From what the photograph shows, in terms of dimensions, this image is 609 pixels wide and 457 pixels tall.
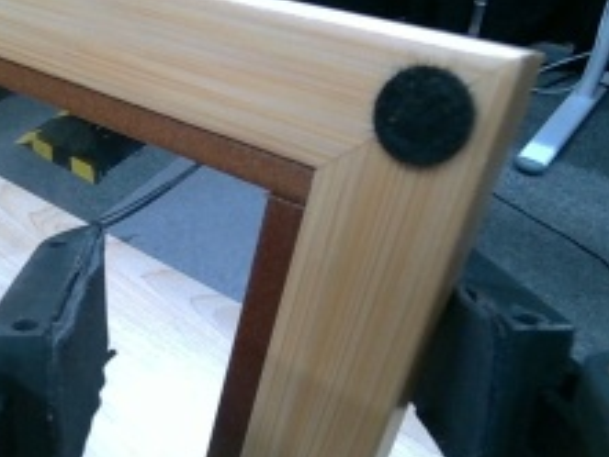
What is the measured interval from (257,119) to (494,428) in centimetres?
4.6

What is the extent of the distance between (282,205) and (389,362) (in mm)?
21

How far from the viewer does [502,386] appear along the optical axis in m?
0.073

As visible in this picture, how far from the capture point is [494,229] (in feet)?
4.550

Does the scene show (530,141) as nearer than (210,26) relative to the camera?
No

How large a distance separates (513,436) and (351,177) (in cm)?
3.6

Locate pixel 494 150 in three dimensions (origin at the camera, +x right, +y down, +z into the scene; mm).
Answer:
(20, -8, 68)

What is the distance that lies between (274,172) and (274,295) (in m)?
0.019

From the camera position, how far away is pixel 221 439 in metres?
0.078

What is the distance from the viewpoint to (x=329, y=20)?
0.231 ft

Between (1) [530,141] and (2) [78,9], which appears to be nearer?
(2) [78,9]

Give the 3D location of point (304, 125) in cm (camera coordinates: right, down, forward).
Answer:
(0.0, -1.3, 7.4)

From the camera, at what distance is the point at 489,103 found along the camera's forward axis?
6.6 cm

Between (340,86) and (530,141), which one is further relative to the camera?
(530,141)

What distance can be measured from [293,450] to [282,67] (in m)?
0.052

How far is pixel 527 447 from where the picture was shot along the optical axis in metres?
0.077

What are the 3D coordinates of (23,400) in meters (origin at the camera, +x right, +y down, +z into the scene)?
(-0.033, 0.020, 0.066)

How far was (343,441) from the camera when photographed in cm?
8.0

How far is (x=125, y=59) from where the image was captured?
7.3cm

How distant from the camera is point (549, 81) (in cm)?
180.1
